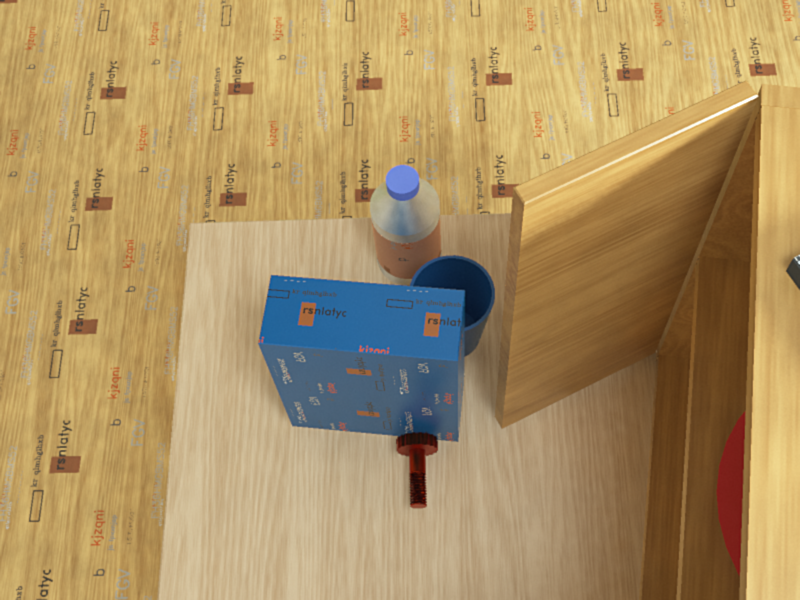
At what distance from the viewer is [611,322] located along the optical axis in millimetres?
930

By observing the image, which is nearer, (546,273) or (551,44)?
(546,273)

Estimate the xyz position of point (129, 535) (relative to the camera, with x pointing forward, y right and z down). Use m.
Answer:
(1.743, -0.426, 0.371)

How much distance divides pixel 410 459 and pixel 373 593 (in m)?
0.12

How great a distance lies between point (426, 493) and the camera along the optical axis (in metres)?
1.00

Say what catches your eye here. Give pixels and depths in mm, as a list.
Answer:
- bolt [417, 462]: 1005 mm

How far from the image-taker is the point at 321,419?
1.03m

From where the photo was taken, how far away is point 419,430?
1022 millimetres

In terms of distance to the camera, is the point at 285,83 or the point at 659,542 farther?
the point at 285,83

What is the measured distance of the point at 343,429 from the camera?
41.15 inches

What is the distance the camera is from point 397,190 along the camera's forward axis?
3.245ft

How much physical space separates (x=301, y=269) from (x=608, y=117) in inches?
42.41

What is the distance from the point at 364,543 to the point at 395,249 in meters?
0.27

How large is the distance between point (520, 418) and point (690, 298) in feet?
0.66

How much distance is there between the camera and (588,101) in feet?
6.75

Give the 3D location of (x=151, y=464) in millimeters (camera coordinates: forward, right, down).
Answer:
(1792, -403, 267)

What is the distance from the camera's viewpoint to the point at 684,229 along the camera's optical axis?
0.83 m

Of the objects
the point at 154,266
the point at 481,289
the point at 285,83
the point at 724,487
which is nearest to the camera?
the point at 724,487
